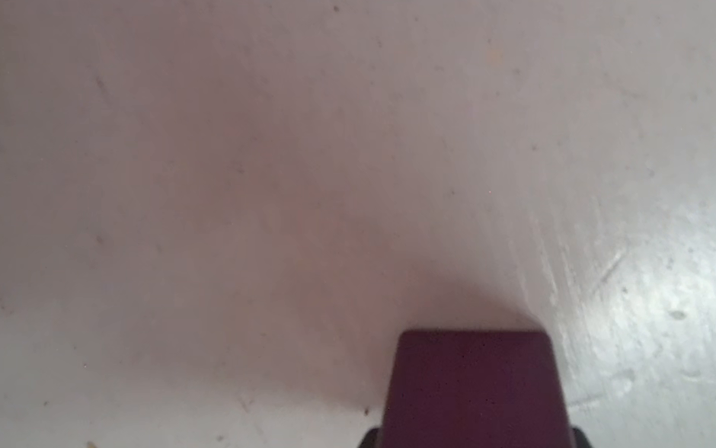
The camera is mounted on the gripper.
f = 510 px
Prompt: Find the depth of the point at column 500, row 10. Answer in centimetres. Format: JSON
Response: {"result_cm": 7.4}

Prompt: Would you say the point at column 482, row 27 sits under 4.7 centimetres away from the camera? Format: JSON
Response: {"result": false}

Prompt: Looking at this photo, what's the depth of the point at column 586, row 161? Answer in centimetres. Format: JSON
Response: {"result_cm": 8.0}

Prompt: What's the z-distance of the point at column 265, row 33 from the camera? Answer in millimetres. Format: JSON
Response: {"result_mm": 84}

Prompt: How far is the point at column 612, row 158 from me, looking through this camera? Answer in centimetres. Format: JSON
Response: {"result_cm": 7.8}

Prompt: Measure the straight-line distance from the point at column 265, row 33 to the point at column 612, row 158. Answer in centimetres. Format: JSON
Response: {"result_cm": 6.0}

